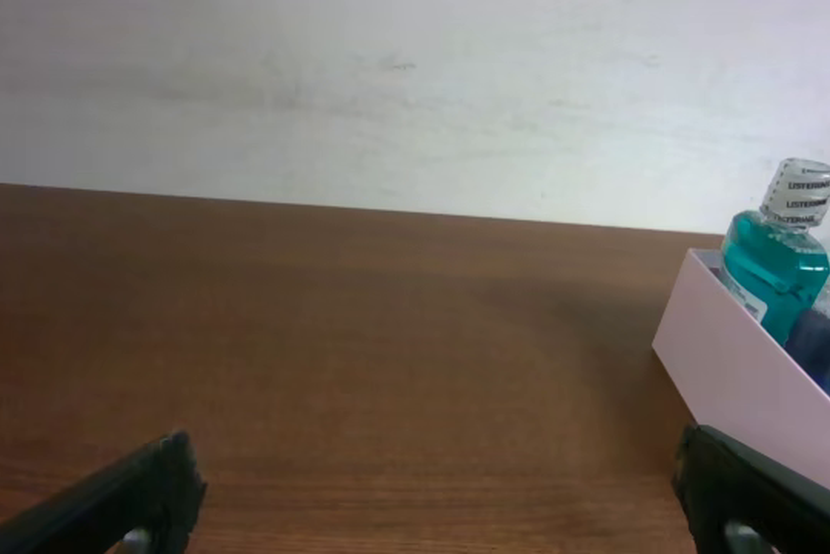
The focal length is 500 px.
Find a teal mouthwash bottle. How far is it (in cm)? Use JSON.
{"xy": [775, 260], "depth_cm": 30.1}
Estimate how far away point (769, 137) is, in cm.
58.6
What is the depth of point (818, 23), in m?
0.525
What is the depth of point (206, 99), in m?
0.571
